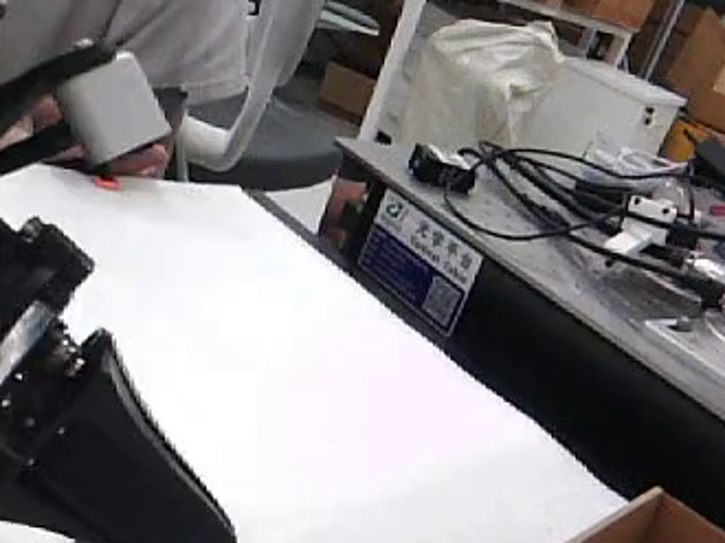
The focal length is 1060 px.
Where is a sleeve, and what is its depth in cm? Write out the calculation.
Location: (181, 18)
Endpoints: (115, 17), (247, 17)
Apparent size = 247 - 115 = 132 px
Actual size ~ 12.3 cm
Distance = focal length * actual size / apparent size = 1060 * 12.3 / 132 = 98.8 cm
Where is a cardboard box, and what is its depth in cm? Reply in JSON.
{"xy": [346, 91], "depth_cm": 324.4}
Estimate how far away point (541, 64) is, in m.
2.852
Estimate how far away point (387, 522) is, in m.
0.510
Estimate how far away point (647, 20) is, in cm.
355.2
